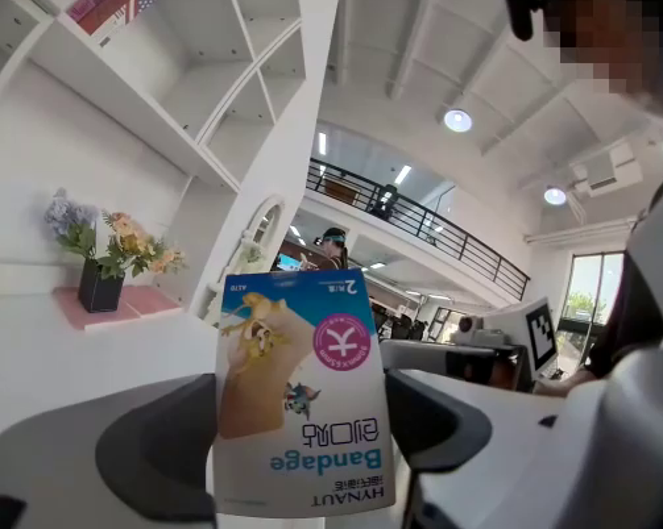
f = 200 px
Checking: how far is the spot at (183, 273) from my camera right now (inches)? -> Roughly 25.4 in.
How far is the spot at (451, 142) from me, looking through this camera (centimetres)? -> Roughly 452.4 cm.
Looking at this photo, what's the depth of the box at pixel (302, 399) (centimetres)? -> Roughly 8.1 cm.
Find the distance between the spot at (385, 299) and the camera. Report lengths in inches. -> Roughly 232.9 in.
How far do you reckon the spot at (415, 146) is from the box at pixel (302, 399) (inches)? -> Roughly 223.2 in.
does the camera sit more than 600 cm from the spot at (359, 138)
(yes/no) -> No.
